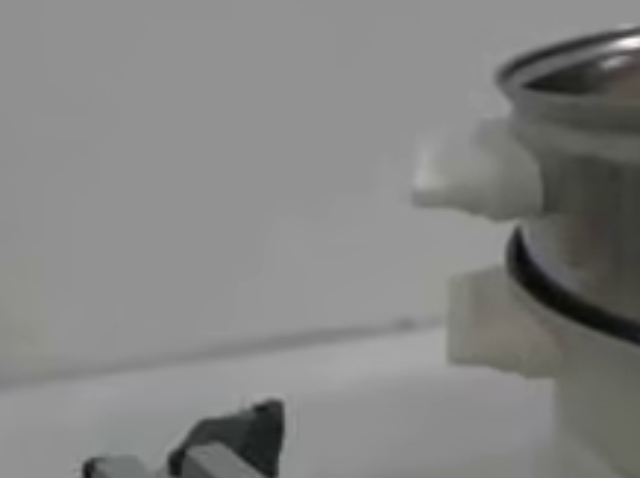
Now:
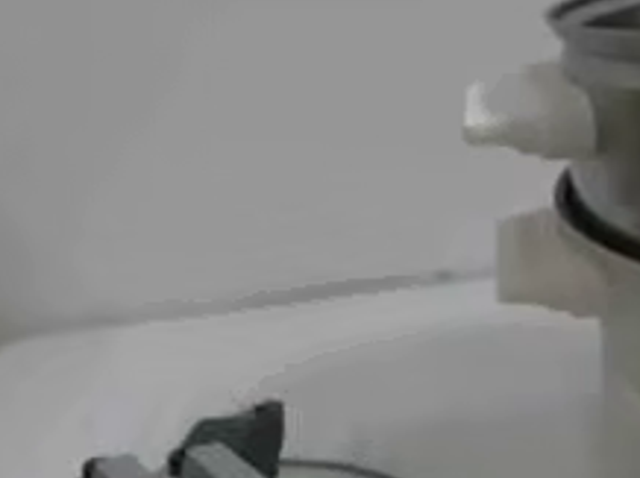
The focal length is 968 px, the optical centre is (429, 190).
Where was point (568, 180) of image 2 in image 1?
[518, 239]
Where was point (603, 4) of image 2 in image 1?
[551, 61]
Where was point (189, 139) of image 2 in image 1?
[146, 188]
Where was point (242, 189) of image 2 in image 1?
[200, 237]
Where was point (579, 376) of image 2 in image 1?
[539, 427]
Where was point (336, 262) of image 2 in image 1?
[296, 310]
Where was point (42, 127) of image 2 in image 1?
out of view
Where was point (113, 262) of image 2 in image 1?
[68, 313]
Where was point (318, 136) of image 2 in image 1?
[277, 184]
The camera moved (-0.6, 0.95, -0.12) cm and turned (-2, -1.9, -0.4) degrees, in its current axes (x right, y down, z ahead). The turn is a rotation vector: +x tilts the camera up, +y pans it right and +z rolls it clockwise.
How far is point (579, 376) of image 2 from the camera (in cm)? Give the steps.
Same point in image 1: (539, 427)
Lens distortion: small
With the camera's turn undone = (539, 427) rotated by (2, 1.9, 0.4) degrees = (569, 393)
Parallax in y = 393 - 376 = 17 px
Pixels from centre = 393 - 190 = 203 px
Depth = (focal length · move down - pixels from centre · move ahead) / parallax = (968 · 0.95 - 203 · (-0.12)) / 17 = (919.6 - (-24.36)) / 17 = 943.96 / 17 = 55.5 cm
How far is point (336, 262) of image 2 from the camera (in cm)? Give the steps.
Same point in image 1: (296, 310)
Lens distortion: small
With the camera's turn undone = (296, 310) rotated by (2, 1.9, 0.4) degrees = (328, 275)
Parallax in y = 275 - 262 = 13 px
Pixels from centre = 275 - 190 = 85 px
Depth = (focal length · move down - pixels from centre · move ahead) / parallax = (968 · 0.95 - 85 · (-0.12)) / 13 = (919.6 - (-10.2)) / 13 = 929.8 / 13 = 71.5 cm
